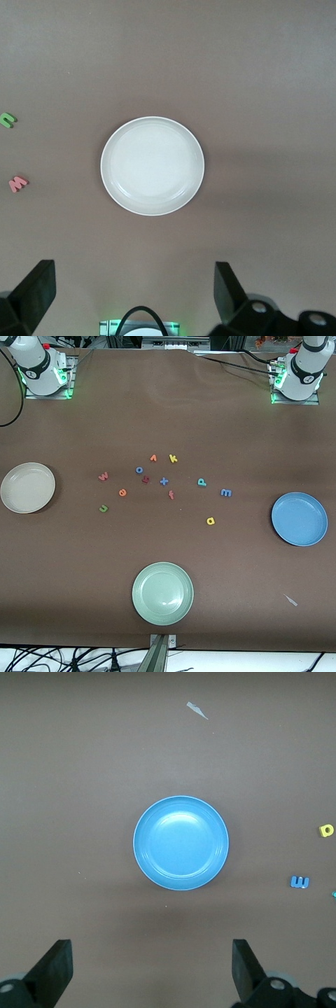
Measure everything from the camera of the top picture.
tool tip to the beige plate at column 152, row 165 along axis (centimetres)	37.8
